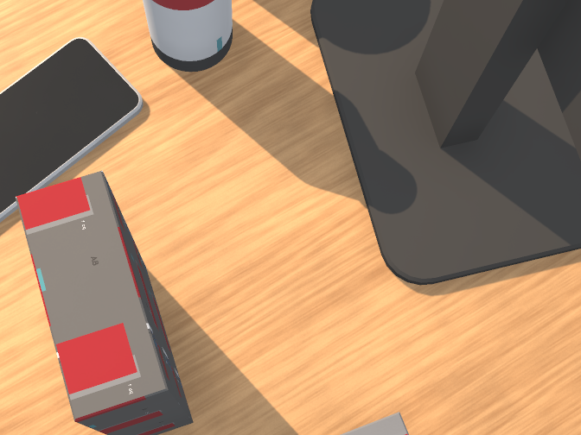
Give the 3D distance separating the phone seen at 25,136 and the box seen at 102,311. Use inches.

9.1

Camera-to-phone seen at 25,136 range, in inches?

21.2

Find the depth of the box seen at 102,311. Use inches.

13.6

distance from camera to the spot at 501,237, in inches?

20.9

Depth to the spot at 355,406, please. Use inches.

19.9

By how much does the camera's distance to the spot at 395,331 exceed its distance to the spot at 86,360, in inches?

7.1

